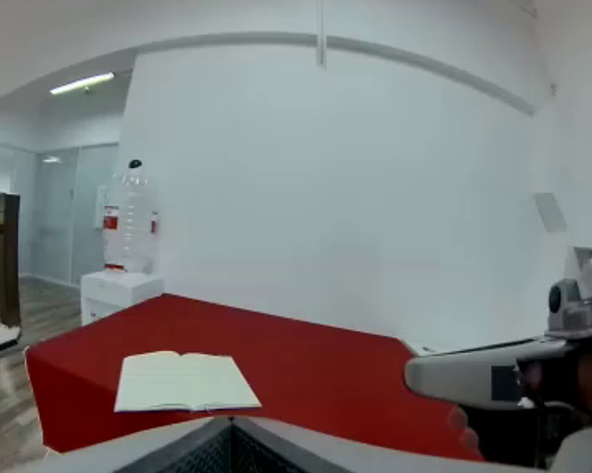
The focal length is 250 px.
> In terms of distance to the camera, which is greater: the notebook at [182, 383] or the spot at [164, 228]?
spot at [164, 228]
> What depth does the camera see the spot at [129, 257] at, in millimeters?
962
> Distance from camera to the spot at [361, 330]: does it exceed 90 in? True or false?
False
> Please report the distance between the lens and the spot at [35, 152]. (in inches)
129.7
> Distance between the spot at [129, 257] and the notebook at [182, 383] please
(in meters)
0.776
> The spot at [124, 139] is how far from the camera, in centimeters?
119.1
